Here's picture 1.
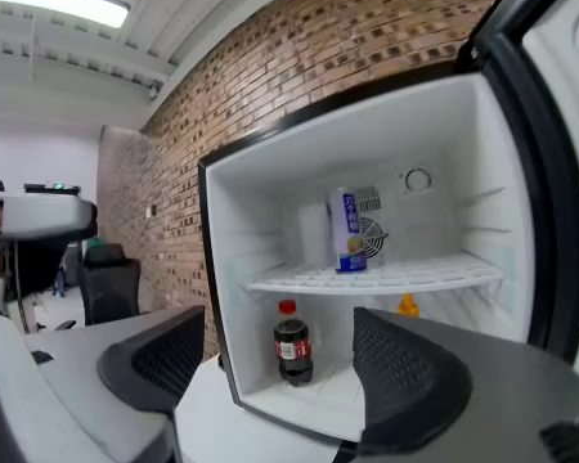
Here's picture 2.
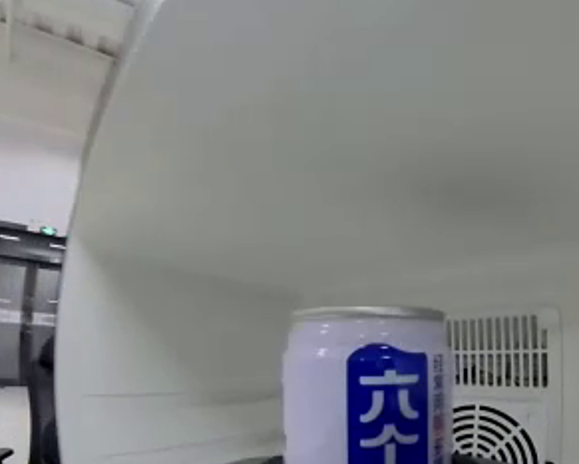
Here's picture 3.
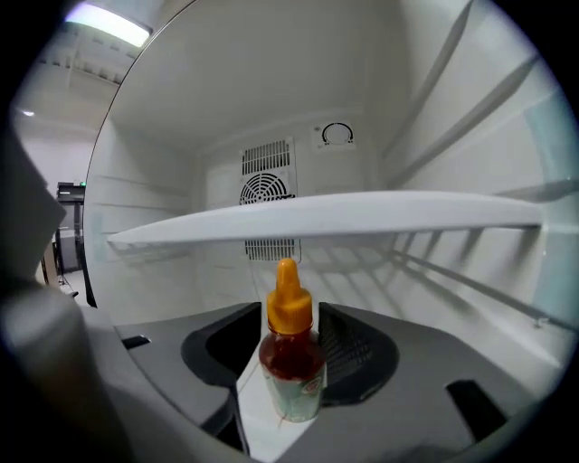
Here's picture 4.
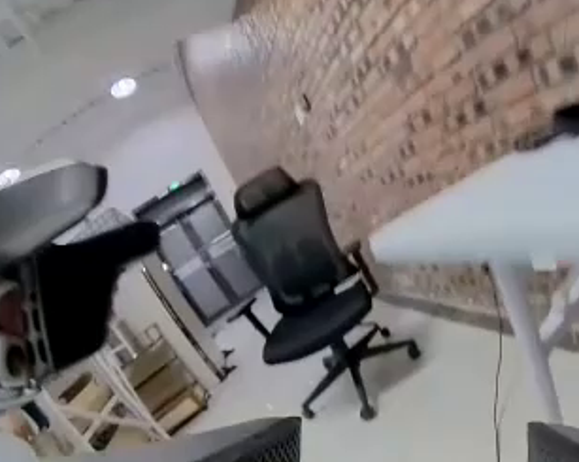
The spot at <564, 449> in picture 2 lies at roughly 9.9 centimetres from the camera.
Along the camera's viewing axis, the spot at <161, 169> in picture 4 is 612.5 centimetres out.
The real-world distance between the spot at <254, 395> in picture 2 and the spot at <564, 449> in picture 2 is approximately 23.9 centimetres.
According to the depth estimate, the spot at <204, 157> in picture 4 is 627.0 centimetres from the camera.
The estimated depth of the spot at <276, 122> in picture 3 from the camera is 19.3 centimetres.
